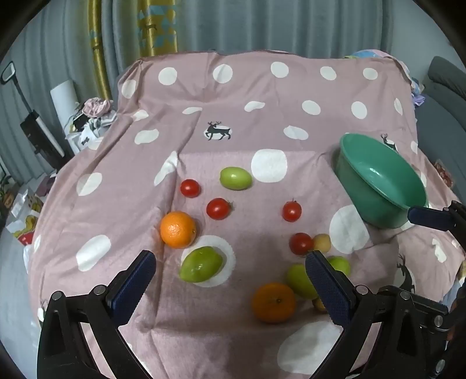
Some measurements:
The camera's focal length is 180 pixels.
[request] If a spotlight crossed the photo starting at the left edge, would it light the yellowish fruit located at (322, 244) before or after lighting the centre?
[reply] After
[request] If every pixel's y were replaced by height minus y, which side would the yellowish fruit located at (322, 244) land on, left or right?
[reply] Right
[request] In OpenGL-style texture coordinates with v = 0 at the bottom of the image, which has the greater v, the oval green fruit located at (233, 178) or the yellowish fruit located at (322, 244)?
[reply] The oval green fruit
